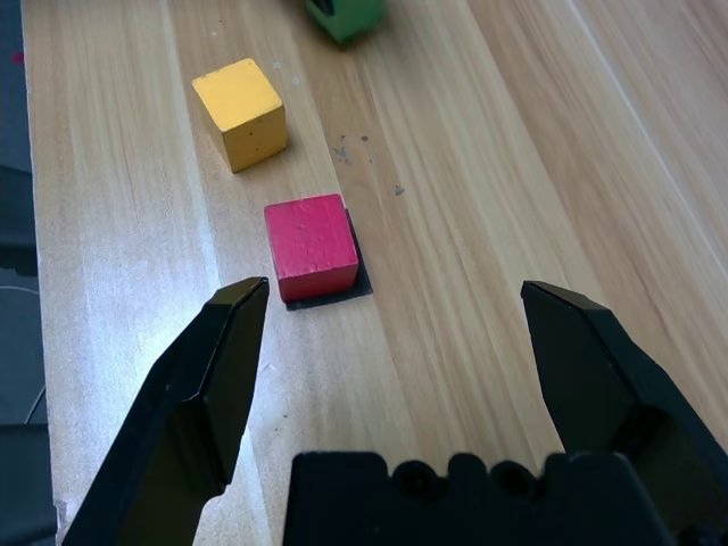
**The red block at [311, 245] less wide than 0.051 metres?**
Yes

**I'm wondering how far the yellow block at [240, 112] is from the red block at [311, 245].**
Around 0.087 metres

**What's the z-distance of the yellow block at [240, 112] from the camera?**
Around 0.241 metres

